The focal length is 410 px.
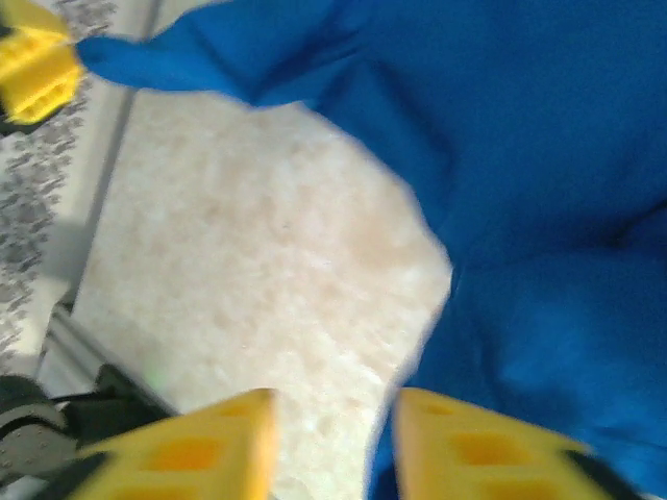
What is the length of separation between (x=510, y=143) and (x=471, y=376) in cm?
12.0

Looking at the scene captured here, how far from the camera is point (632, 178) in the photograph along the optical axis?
179mm

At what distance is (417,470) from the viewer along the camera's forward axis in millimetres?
81

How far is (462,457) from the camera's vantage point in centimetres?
6.4

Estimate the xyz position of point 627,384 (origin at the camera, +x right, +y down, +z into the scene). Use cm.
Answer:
(10.8, 4.8, 14.9)

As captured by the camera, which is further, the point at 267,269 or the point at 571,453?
the point at 267,269

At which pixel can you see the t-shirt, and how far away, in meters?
(520,156), 0.208 meters

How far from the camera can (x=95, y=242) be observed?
581 mm

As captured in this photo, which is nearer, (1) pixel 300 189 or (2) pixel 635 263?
(2) pixel 635 263

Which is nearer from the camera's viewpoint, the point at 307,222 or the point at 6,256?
the point at 307,222

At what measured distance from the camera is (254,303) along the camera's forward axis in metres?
0.346

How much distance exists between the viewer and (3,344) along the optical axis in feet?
1.939

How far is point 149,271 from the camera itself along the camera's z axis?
1.534ft

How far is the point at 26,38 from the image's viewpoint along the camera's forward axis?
0.241 m

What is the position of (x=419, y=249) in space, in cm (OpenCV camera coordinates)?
(5.4, -0.3, 26.0)

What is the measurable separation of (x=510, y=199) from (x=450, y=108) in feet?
0.220

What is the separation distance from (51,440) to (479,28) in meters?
0.426

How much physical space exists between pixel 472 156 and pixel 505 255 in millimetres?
58
